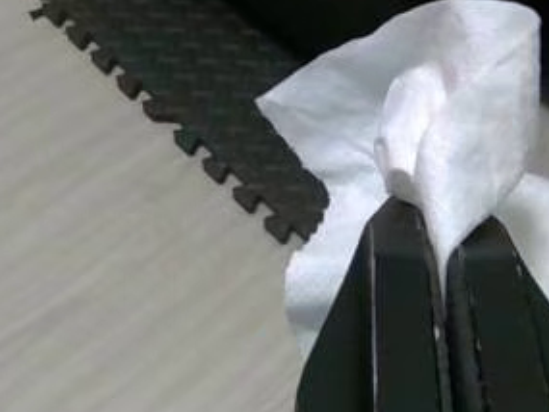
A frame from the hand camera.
Out of the spot at pixel column 380, row 52 and the spot at pixel column 43, row 124, closest to the camera is the spot at pixel column 380, row 52.
The Euclidean distance from the spot at pixel column 183, row 178 to the spot at pixel column 318, row 122 measures 86 cm.
Seen from the camera, the spot at pixel column 318, row 122 lies at a depth of 13 cm.
The range from the camera to the spot at pixel column 183, row 178 is 99 cm.
The depth of the spot at pixel column 430, row 393 is 7 cm.
The photo places the spot at pixel column 239, row 249 at a depth of 94 cm.
In camera coordinates, the spot at pixel column 397, row 156 has a depth of 10 cm.
